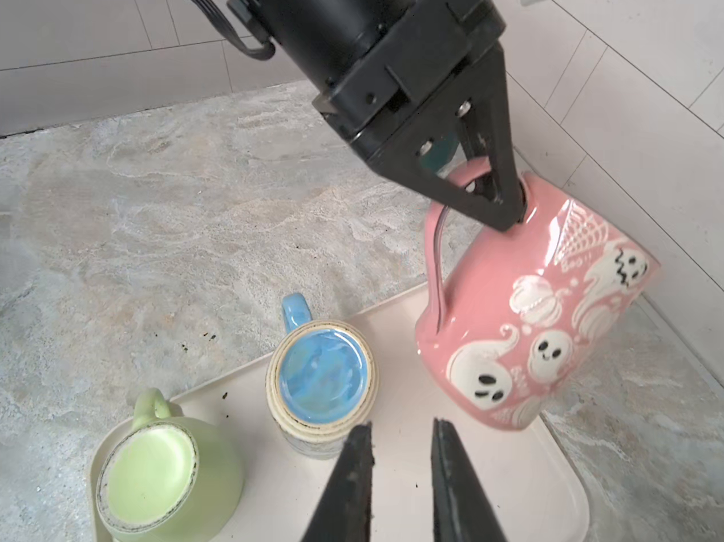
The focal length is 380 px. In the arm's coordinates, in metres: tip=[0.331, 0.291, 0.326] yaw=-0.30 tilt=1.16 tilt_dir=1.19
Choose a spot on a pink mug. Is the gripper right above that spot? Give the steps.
Pink mug: at (537, 333)
Spot straight below the gripper: (332, 530)
Offset right in the picture ≈ 0.081 m
Offset up in the picture ≈ 0.060 m
Picture right, in the arm's axes = (cos(yaw), sin(yaw)) = (cos(-0.30), sin(-0.30)) = (0.955, -0.296)
Picture up, in the arm's axes = (-sin(yaw), cos(yaw)) = (0.296, 0.955)
Move = offset right · picture right + offset up · picture up = 0.081 · (0.955, -0.296) + 0.060 · (0.296, 0.955) = (0.095, 0.033) m
Target = tip + move = (0.331, 0.291) + (0.095, 0.033) = (0.426, 0.324) m
Distance to move = √(0.095² + 0.033²) = 0.101 m
Lined up (within 0.02 m)? 0.101 ≥ 0.02, so no
